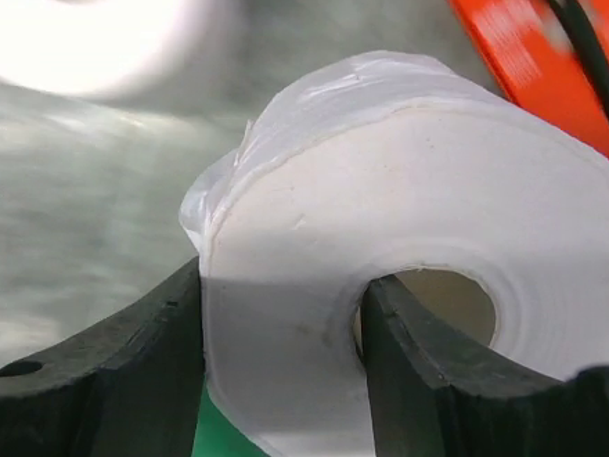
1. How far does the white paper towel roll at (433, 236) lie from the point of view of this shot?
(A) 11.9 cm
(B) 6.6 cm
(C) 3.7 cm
(A)
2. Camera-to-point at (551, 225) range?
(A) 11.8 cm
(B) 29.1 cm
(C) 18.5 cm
(A)
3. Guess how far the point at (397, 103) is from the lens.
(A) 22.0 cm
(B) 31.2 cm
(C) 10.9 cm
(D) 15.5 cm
(C)
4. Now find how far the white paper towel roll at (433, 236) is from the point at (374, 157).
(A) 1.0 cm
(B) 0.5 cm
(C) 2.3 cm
(C)
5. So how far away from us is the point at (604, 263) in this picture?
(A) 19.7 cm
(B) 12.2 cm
(B)
